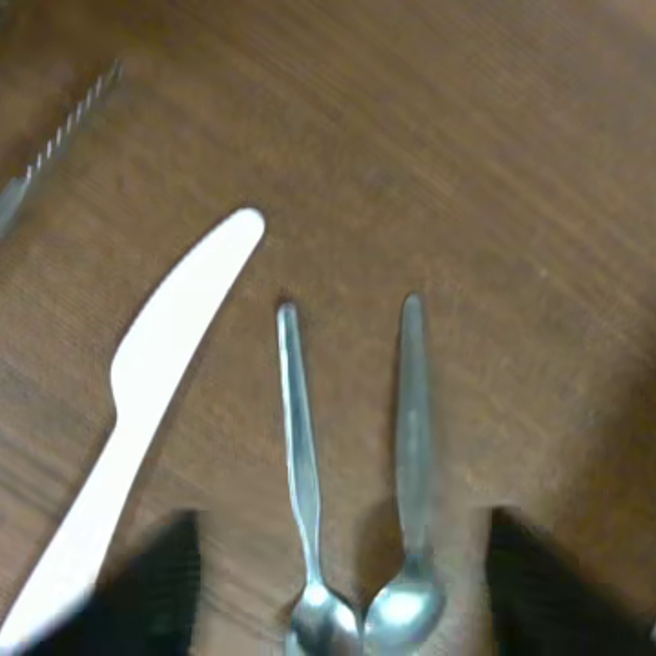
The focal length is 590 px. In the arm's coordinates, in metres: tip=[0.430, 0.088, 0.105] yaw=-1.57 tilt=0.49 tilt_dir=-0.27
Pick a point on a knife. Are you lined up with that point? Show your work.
Knife: pixel (128, 438)
Where the gripper would land: (299, 429)
Error right in the image ≈ -0.058 m
Error up in the image ≈ -0.002 m
Image right, in the arm's axes = (cos(yaw), sin(yaw)) = (cos(-1.57), sin(-1.57)) = (0.001, -1.000)
Image up, in the arm's axes = (-sin(yaw), cos(yaw)) = (1.000, 0.001)
Move = error right × image right + error up × image up = -0.058 × (0.001, -1.000) + (-0.002) × (1.000, 0.001) = (-0.002, 0.058) m
Target = tip + move = (0.430, 0.088) + (-0.002, 0.058) = (0.428, 0.146) m
Length of the move = √((-0.002)² + 0.058²) = 0.058 m
Lined up (within 0.02 m)? 0.058 ≥ 0.02, so no
